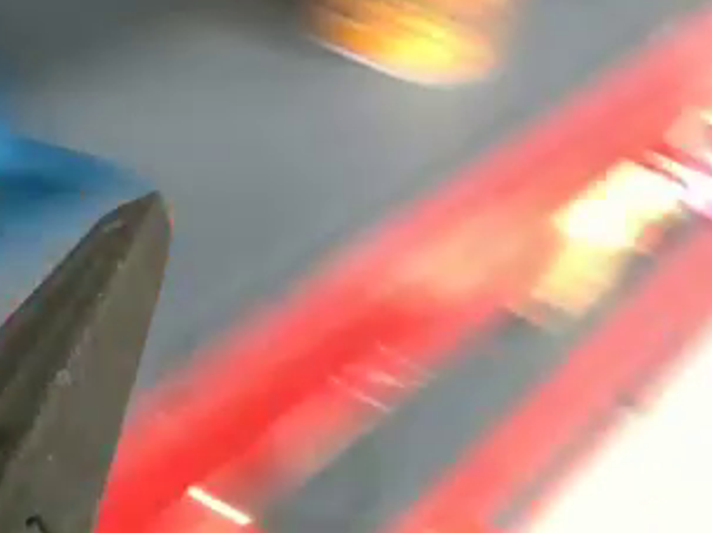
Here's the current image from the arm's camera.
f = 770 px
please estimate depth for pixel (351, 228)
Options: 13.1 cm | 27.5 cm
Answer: 27.5 cm
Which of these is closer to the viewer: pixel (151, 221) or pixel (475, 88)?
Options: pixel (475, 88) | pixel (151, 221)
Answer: pixel (151, 221)
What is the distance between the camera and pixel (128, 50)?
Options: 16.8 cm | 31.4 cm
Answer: 31.4 cm
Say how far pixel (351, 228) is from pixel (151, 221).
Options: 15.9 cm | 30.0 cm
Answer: 15.9 cm
